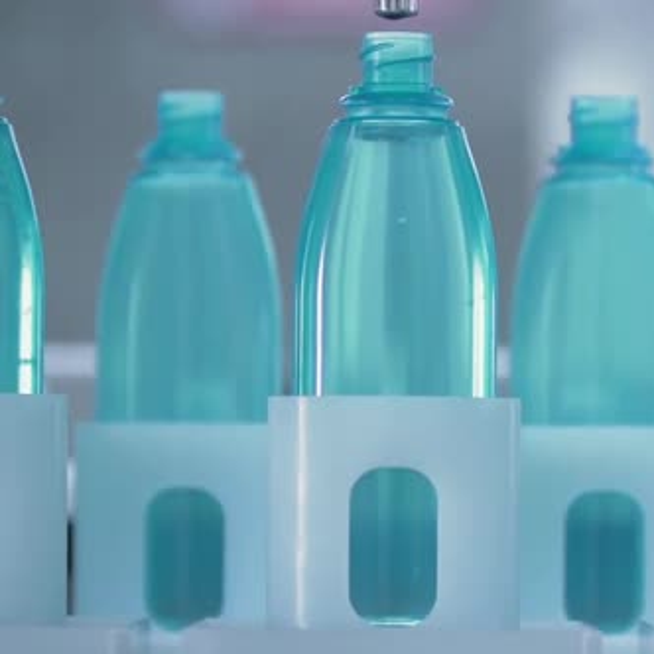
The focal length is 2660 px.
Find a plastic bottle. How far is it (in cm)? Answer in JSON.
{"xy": [396, 294], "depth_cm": 87.2}
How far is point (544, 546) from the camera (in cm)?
93.7
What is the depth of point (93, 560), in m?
0.94
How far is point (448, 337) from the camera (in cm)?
87.6
